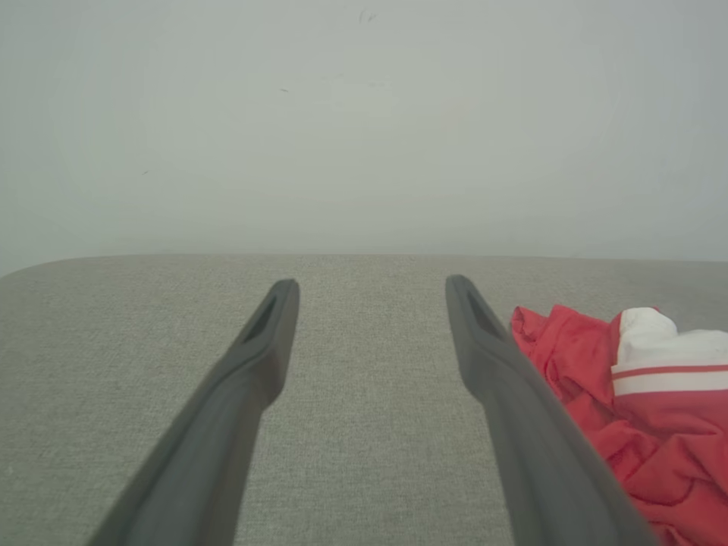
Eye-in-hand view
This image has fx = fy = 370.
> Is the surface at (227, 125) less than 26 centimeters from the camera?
Nope.
